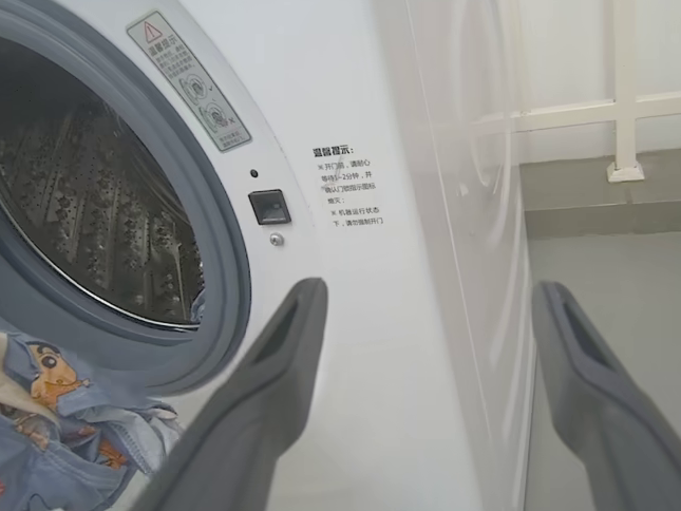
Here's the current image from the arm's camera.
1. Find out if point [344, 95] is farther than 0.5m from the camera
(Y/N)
N.
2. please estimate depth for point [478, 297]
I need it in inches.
15.2in.
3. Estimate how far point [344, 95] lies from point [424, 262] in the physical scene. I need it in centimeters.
9.6cm.
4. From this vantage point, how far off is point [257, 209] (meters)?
0.318m.
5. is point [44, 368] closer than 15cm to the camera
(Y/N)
N.
